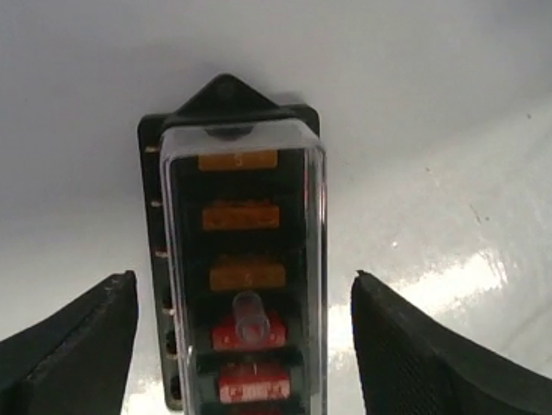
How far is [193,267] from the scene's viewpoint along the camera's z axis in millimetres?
149

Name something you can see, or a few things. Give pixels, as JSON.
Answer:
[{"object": "fuse box", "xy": [162, 295]}]

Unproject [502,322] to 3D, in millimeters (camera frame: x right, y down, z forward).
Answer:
(76, 39, 202)

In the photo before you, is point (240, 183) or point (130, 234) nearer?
point (240, 183)

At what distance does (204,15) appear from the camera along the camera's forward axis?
165 millimetres

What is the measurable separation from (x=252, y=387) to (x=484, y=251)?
0.09 metres

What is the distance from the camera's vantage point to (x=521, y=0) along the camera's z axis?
0.577 feet

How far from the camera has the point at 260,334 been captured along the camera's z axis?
0.15 m

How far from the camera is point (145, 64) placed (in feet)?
0.55

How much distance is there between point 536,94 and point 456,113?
2.5 centimetres

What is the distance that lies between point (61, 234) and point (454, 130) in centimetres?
12.4

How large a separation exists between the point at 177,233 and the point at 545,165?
11.9 cm

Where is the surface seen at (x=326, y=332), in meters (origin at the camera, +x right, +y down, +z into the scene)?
(0.014, 0.034, 0.161)

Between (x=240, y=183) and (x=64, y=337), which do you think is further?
(x=240, y=183)

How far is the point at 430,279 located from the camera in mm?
195

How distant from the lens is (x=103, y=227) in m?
0.18

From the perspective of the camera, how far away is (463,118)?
0.18 m

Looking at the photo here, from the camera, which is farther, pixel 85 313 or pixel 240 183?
pixel 240 183
